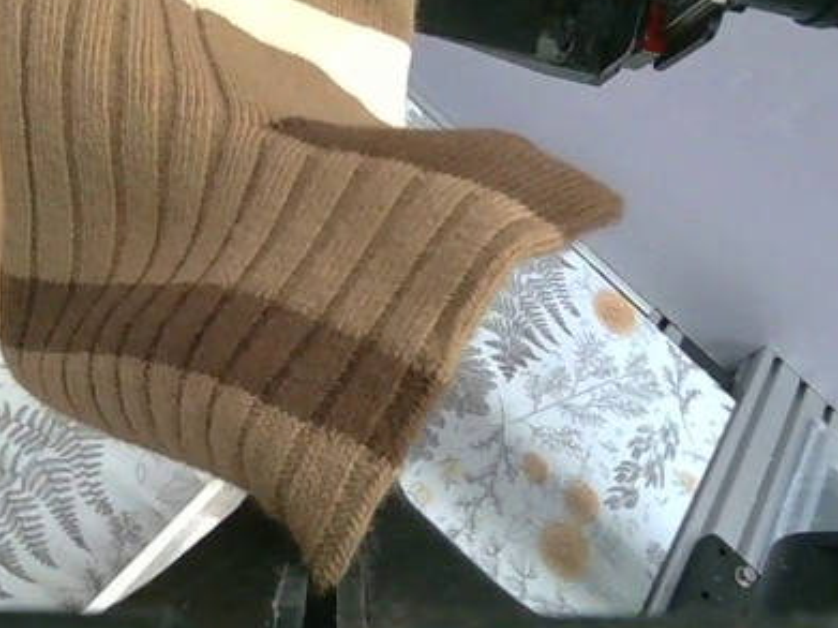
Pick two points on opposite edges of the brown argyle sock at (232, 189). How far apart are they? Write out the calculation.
True size: about 7.6 cm
Opposite edges: (5, 189), (605, 189)
Apparent size = 605 - 5 = 600 px
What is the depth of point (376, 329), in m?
0.094
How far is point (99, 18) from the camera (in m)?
0.123
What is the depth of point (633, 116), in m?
0.736
